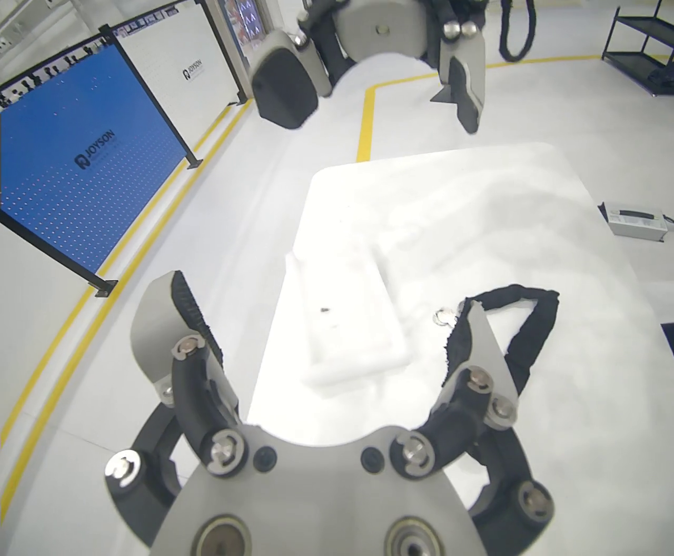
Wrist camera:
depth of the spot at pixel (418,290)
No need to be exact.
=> It's roughly 44 cm from the lens.
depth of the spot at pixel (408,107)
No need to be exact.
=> It's roughly 211 cm from the lens.
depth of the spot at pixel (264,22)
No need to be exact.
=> It's roughly 354 cm from the lens.
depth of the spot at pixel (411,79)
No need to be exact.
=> It's roughly 240 cm from the lens.
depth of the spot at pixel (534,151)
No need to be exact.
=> It's roughly 55 cm from the lens.
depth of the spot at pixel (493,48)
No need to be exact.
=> It's roughly 239 cm from the lens.
